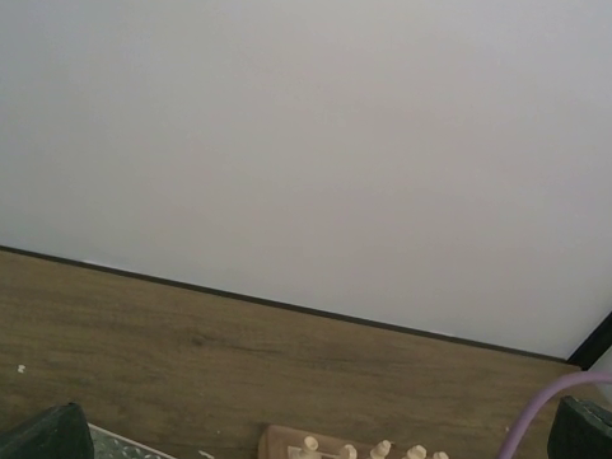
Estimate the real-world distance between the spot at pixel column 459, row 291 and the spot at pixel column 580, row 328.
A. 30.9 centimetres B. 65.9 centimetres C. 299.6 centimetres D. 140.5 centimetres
A
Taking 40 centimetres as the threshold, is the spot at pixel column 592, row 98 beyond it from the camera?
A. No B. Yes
B
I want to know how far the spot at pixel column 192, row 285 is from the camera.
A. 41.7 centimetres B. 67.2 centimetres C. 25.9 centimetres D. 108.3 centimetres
B
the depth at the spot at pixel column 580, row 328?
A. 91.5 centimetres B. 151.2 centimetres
A
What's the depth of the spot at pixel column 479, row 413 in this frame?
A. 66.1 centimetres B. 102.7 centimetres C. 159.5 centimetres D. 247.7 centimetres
A
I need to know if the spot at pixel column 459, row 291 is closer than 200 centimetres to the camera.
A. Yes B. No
A
